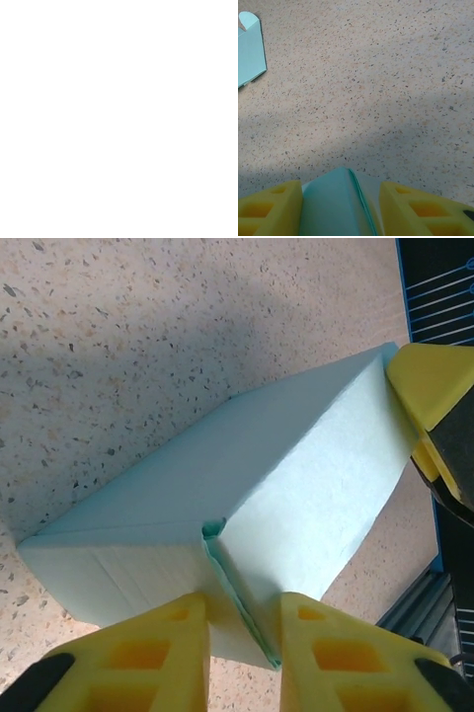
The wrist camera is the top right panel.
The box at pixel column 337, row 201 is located 6 millimeters from the end effector's fingertips.
